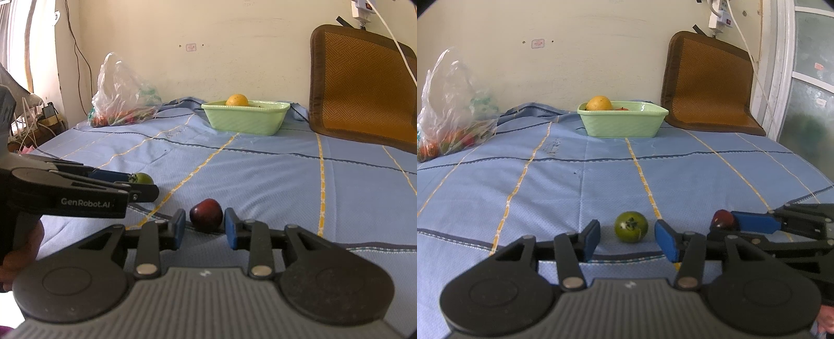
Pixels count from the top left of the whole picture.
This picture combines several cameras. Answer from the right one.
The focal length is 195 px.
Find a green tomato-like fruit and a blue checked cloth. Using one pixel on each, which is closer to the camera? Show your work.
Green tomato-like fruit: at (631, 226), depth ≈ 14.8 cm
Blue checked cloth: at (573, 182), depth ≈ 22.8 cm
Compare the depths: 14.8 < 22.8
Answer: green tomato-like fruit
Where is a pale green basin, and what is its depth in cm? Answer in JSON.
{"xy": [623, 119], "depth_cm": 33.3}
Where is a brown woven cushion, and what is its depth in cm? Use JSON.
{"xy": [709, 83], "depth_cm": 52.1}
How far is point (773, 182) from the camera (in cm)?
26.0
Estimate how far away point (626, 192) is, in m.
0.218
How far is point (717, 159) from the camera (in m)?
0.311
